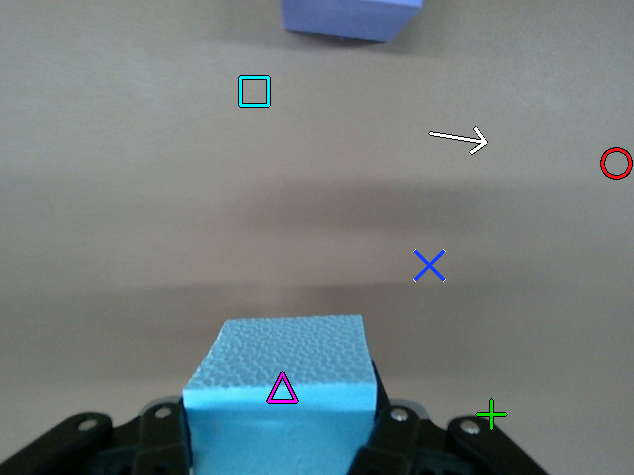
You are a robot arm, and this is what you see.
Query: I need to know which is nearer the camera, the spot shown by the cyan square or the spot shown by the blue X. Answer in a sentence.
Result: Looking at the spot shown by the cyan square and the spot shown by the blue X, what sits nearer the lens is the spot shown by the cyan square.
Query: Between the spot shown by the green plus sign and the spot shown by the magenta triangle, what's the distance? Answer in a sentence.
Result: As the crow flies, the spot shown by the green plus sign to the spot shown by the magenta triangle is 9.1 inches.
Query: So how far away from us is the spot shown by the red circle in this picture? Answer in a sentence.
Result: The image puts the spot shown by the red circle at a depth of 9.7 inches.
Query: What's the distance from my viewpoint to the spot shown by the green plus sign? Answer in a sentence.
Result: The estimated depth of the spot shown by the green plus sign from the camera is 11.2 inches.
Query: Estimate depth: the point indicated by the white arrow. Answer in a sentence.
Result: The point indicated by the white arrow has a depth from the camera of 9.3 inches.
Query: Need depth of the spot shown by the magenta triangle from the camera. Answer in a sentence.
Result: The spot shown by the magenta triangle appears at a camera distance of 4.8 inches.
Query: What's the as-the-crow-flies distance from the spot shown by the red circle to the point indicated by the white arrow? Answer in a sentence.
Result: Taking depth into account, the spot shown by the red circle and the point indicated by the white arrow are 3.6 inches apart.
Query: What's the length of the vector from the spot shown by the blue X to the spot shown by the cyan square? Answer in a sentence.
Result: The straight-line distance between the spot shown by the blue X and the spot shown by the cyan square is 6.0 inches.
